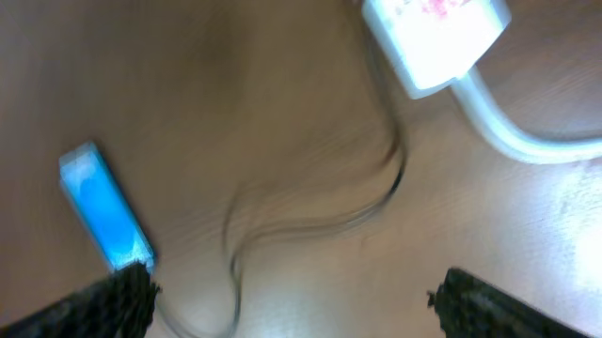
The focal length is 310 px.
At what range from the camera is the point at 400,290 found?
29.8 cm

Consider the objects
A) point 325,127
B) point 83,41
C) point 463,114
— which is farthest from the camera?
point 83,41

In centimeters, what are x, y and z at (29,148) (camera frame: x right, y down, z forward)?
(-34.7, -2.5, 39.1)

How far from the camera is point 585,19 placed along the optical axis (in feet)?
0.677

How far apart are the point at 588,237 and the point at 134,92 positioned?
435 millimetres

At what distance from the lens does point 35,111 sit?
371mm

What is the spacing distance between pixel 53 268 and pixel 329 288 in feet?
1.345

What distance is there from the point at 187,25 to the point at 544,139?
1.045ft

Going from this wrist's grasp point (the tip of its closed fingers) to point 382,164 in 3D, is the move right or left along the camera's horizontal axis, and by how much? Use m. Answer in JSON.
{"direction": "right", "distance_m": 0.075}

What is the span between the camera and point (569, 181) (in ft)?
0.766

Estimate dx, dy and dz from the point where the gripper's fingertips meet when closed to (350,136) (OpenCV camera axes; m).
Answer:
(0.047, -0.063, 0.177)

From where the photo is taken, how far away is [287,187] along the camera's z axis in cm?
30.2

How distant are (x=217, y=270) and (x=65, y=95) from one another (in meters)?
0.270

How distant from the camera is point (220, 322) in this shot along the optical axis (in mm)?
376

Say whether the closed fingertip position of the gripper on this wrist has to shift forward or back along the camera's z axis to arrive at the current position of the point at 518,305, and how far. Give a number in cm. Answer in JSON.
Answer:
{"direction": "back", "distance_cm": 2.8}

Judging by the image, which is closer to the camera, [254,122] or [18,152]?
[254,122]

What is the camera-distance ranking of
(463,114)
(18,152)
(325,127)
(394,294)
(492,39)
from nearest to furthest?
(492,39) < (463,114) < (325,127) < (394,294) < (18,152)

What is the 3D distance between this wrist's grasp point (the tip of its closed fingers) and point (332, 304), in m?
0.256

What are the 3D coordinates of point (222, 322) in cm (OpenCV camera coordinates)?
(-9.4, 19.1, 37.4)

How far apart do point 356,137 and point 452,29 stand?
10.8 centimetres

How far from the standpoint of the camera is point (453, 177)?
0.257 m

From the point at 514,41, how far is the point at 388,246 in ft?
0.638

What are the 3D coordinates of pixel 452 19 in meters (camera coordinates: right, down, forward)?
(0.105, -0.101, 0.205)

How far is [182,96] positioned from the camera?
1.011ft

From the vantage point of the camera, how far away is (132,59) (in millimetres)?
314

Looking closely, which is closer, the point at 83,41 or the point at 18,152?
the point at 83,41

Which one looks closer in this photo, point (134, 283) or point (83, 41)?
point (134, 283)
